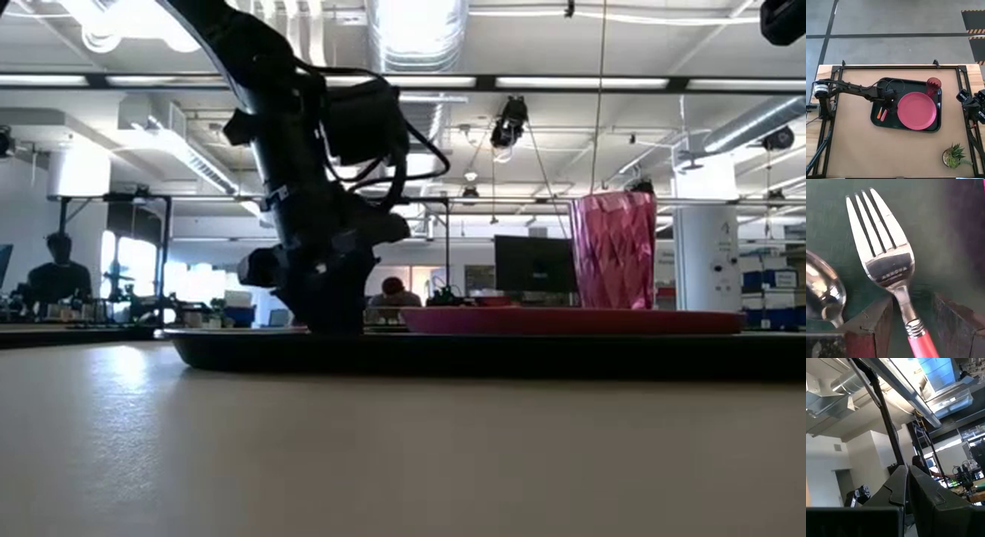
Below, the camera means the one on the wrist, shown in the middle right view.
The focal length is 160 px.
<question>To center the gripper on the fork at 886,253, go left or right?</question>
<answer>left</answer>
